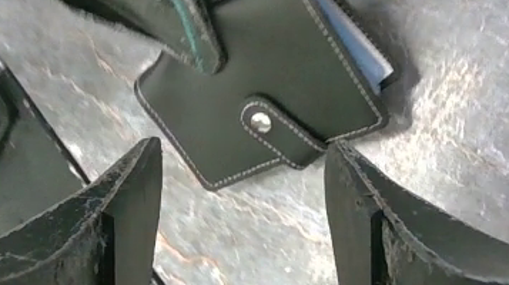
Operator question: is the card holder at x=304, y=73 to the gripper's left in this view? Write 1 for yes and 0 for no.
0
How far ahead of the fingertips is the card holder, measured along the gripper's pointing direction? Report lengths in centimeters. No need to be exact.
7 centimeters.
